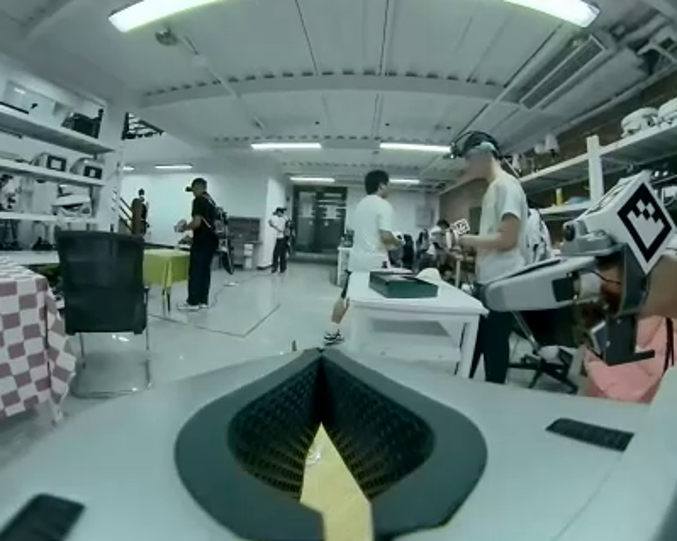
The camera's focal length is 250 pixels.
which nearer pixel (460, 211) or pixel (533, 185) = Pixel (533, 185)
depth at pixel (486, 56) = 198 cm
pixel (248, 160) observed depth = 482 cm
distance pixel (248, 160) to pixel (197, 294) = 319 cm
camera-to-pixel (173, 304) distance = 302 cm
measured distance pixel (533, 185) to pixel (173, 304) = 518 cm
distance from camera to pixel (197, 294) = 302 cm
